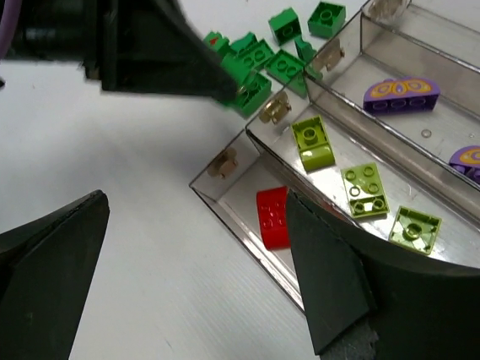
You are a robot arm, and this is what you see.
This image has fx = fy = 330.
Tip to tip, the small green plastic brick near 368,201 measures about 47 mm.
Measured across, the small green plastic brick near 368,201 comes to 31 mm.
Depth-wise, of the small green plastic brick near 368,201 and the green lego near 326,19, the nearer is the small green plastic brick.
